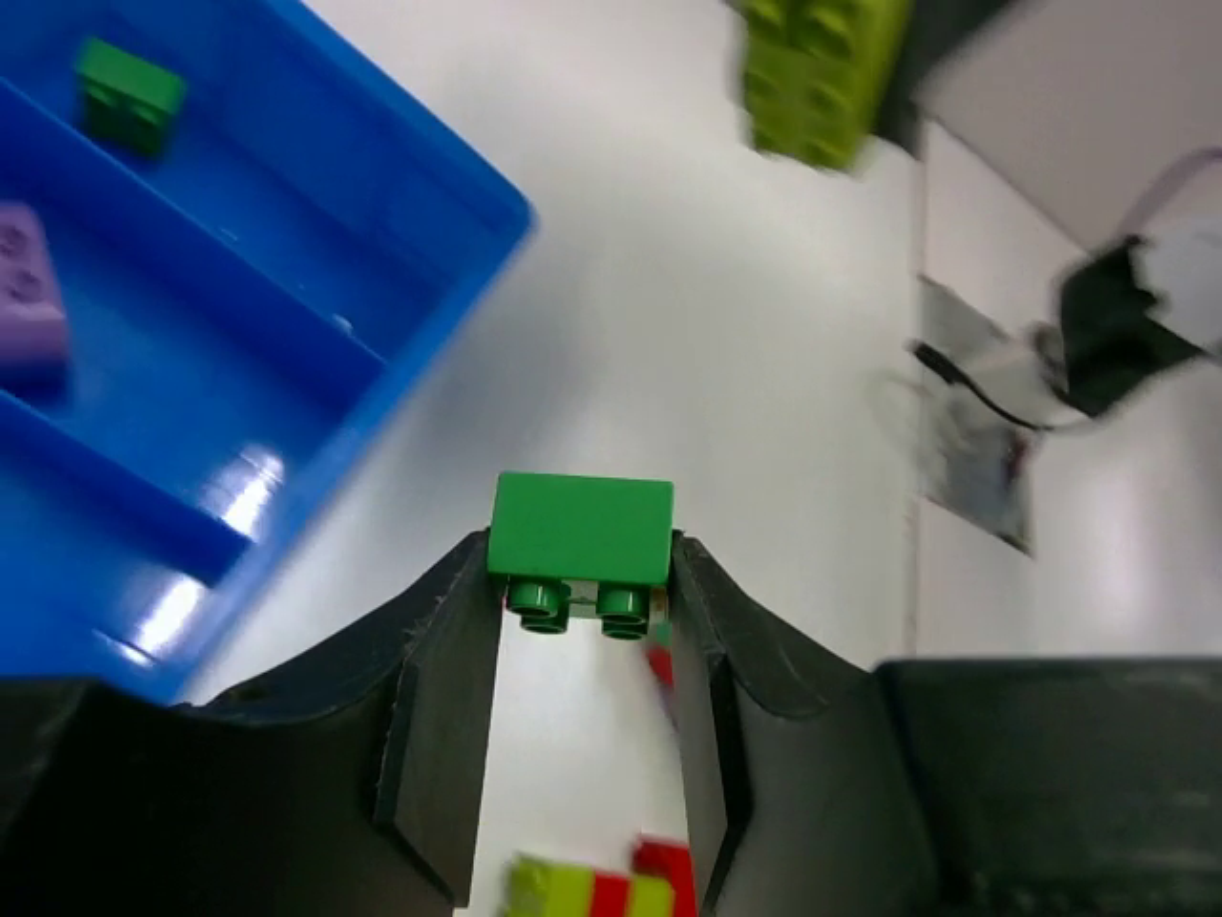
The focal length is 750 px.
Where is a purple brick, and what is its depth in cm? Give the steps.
Position in the image: (31, 306)
Opposite edges: (34, 214), (34, 381)
Size in pixels = 381 - 214 = 167 px
True size ≈ 5.7 cm
Depth = focal length * true size / size in pixels = 750 * 5.7 / 167 = 25.6 cm
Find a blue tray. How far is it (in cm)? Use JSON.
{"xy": [264, 281], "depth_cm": 27.2}
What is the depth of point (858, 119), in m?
0.17
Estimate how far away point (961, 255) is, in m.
0.66
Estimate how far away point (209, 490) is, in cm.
28.7
